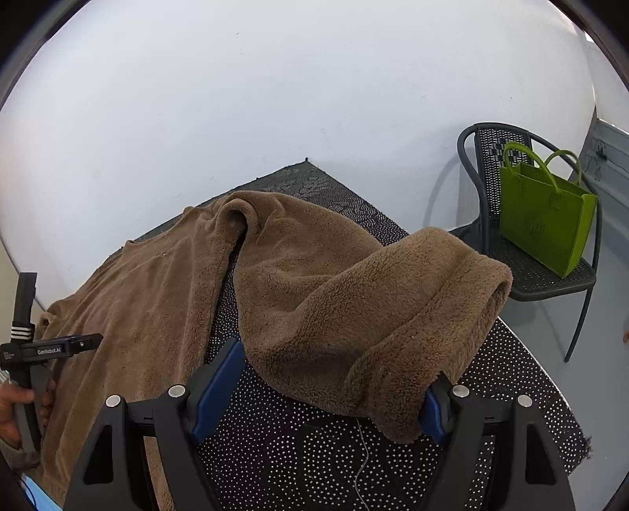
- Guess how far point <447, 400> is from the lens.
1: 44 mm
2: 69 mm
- 2
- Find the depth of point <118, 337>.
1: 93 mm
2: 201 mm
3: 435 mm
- 2
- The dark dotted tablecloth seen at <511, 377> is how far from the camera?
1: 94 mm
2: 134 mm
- 1
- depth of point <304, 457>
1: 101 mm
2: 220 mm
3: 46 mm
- 1
